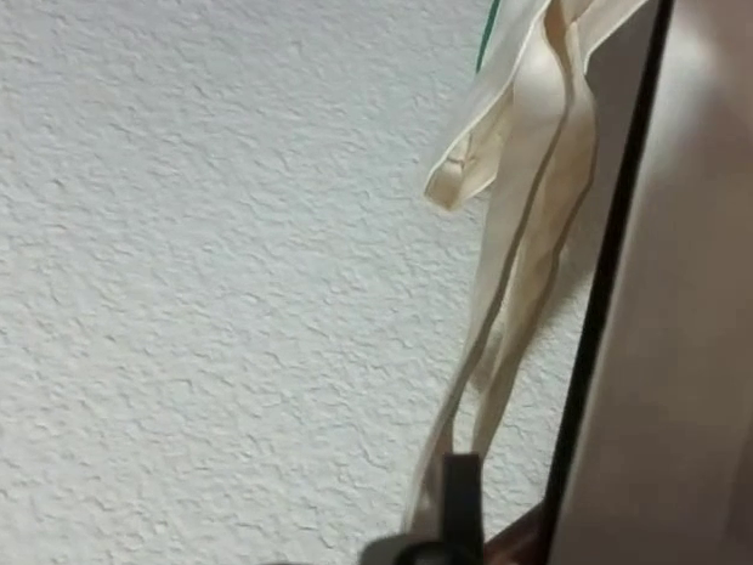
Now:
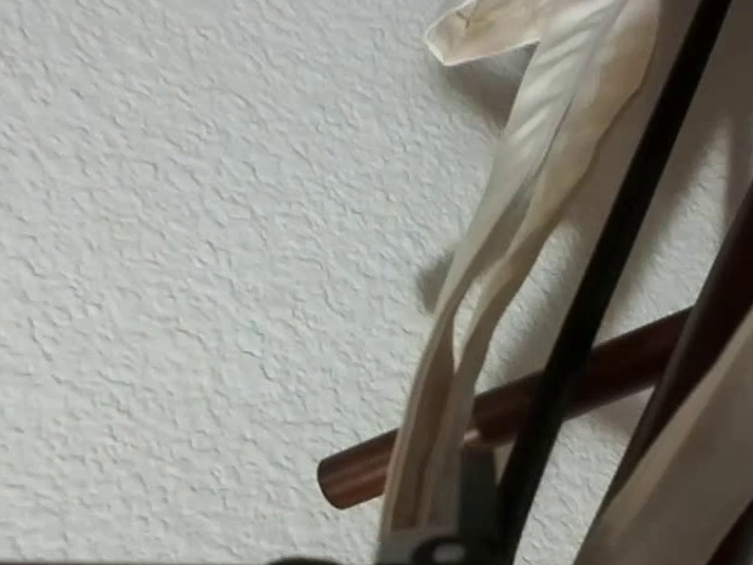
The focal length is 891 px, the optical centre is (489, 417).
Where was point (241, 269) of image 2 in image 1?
[283, 452]
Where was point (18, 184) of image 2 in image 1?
[75, 434]
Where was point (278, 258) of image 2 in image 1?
[315, 431]
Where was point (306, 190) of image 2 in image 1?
[327, 361]
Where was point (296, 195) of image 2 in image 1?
[319, 368]
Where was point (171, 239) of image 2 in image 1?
[216, 444]
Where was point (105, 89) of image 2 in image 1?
[132, 327]
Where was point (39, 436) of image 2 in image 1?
out of view
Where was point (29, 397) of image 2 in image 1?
out of view
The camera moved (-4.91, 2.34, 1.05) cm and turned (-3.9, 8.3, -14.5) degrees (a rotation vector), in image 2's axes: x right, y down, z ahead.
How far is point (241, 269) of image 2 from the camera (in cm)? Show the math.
Match in image 1: (283, 452)
Lens distortion: small
Corrected for the turn = (283, 452) rotated by (3.9, -8.3, 14.5) degrees = (148, 320)
Disparity in x = 148 - 241 = -93 px
Pixels from centre = 148 - 489 = -341 px
Depth = (focal length × move right - pixels from centre × move ahead) / disparity = (891 × (-4.91) - (-341) × 1.05) / (-93) = (-4374.81 - (-358.05)) / (-93) = -4016.76 / (-93) = 43.2 cm
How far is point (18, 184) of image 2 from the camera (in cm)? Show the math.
Match in image 1: (75, 434)
Lens distortion: small
Corrected for the turn = (75, 434) rotated by (3.9, -8.3, 14.5) degrees = (-78, 242)
Disparity in x = -78 - 18 = -96 px
Pixels from centre = -78 - 489 = -567 px
Depth = (focal length × move right - pixels from centre × move ahead) / disparity = (891 × (-4.91) - (-567) × 1.05) / (-96) = (-4374.81 - (-595.35)) / (-96) = -3779.46 / (-96) = 39.4 cm
